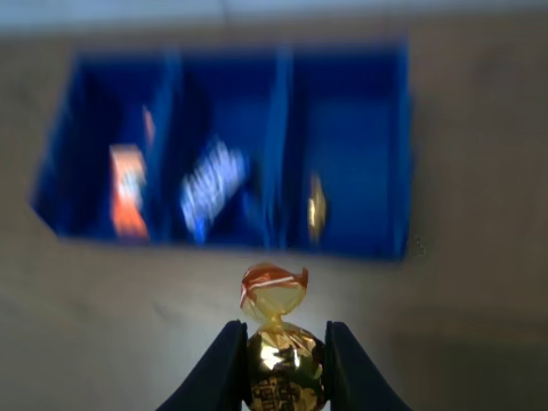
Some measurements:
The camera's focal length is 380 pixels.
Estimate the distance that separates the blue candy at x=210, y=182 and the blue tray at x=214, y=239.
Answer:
around 0.050 meters
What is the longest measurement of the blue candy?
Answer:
around 0.069 meters
